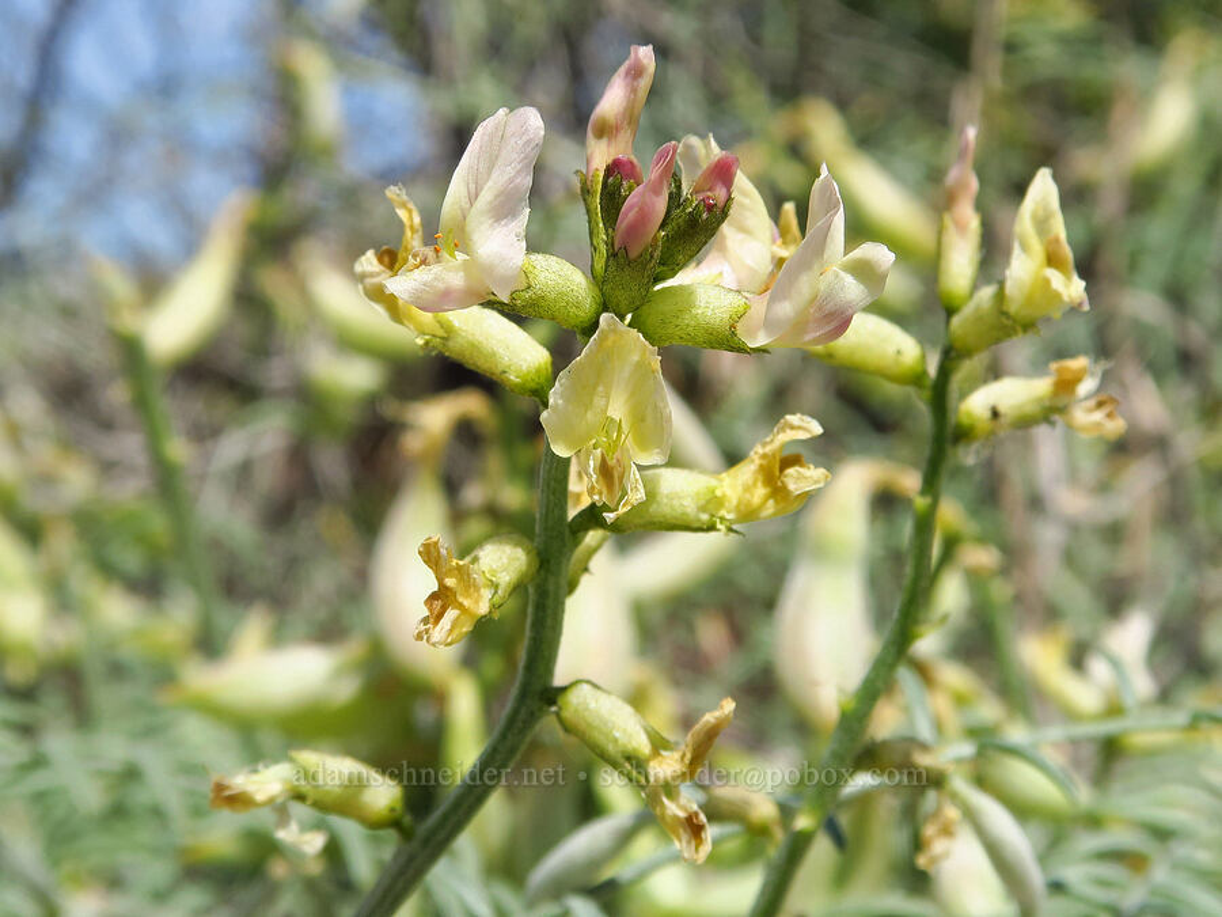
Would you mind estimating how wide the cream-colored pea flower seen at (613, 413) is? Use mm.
7 mm
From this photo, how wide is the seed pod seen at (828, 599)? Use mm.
9 mm
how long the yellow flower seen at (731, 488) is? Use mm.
12 mm
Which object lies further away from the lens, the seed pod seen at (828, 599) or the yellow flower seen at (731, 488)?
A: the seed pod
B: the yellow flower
A
